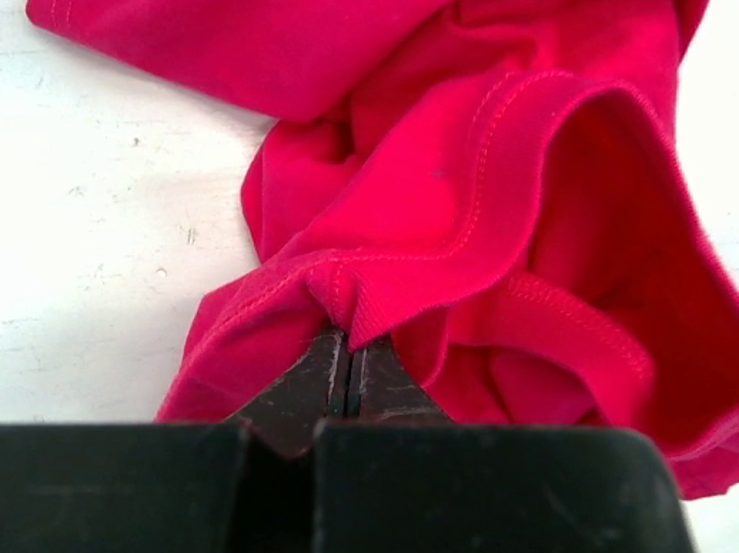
- What's the distance from my viewpoint to point 705,42?
- About 28.1 cm
- What's the distance from my viewpoint to point 531,126?
- About 12.9 cm
- What's the distance from my viewpoint to point 646,34?
- About 16.2 cm
